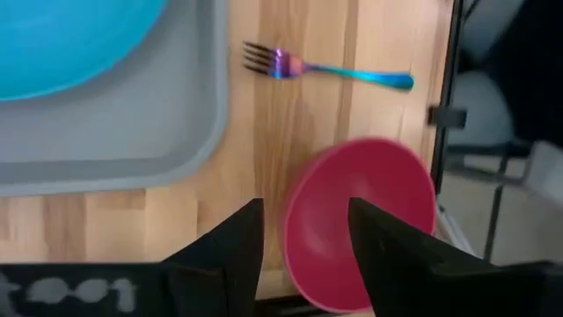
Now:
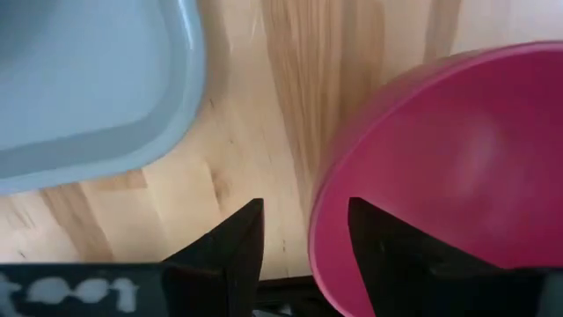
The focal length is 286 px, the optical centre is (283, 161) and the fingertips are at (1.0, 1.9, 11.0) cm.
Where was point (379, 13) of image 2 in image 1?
[312, 119]
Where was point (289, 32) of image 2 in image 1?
[266, 119]
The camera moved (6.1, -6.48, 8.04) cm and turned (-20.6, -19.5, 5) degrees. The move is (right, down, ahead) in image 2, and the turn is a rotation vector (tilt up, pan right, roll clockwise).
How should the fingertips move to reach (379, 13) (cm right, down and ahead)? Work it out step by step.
Match in image 1: (312, 119)
Lens distortion: small
Corrected for the turn = (312, 119) rotated by (20.6, 19.5, -5) degrees = (421, -18)
Disparity in x = 421 - 379 = 42 px
Pixels from centre = 421 - 283 = 138 px
Depth = (focal length × move right - pixels from centre × move ahead) / disparity = (286 × 6.1 - 138 × 8.04) / 42 = (1744.6 - 1109.52) / 42 = 635.08 / 42 = 15.1 cm
Right of the camera = (x - centre x) × depth / focal length = (379 - 283) × 15.1 / 286 = 5.1 cm
Down from the camera = (y - centre y) × depth / focal length = (13 - 161) × 15.1 / 286 = -7.8 cm
Offset = (right, down, depth) - fingertips = (5.1, -7.8, 15.1) - (1.0, 1.9, 11.0) = (4.1, -9.7, 4.1) cm
If I closed now, would that point be between the fingertips? no
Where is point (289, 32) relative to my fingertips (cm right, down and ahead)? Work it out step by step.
Match in image 1: (266, 119)
Lens distortion: small
Corrected for the turn = (266, 119) rotated by (20.6, 19.5, -5) degrees = (362, -5)
Disparity in x = 362 - 289 = 73 px
Pixels from centre = 362 - 283 = 79 px
Depth = (focal length × move right - pixels from centre × move ahead) / disparity = (286 × 6.1 - 79 × 8.04) / 73 = (1744.6 - 635.16) / 73 = 1109.44 / 73 = 15.2 cm
Right of the camera = (x - centre x) × depth / focal length = (289 - 283) × 15.2 / 286 = 0.3 cm
Down from the camera = (y - centre y) × depth / focal length = (32 - 161) × 15.2 / 286 = -6.9 cm
Offset = (right, down, depth) - fingertips = (0.3, -6.9, 15.2) - (1.0, 1.9, 11.0) = (-0.7, -8.8, 4.2) cm
If I closed now, would that point be between the fingertips? no
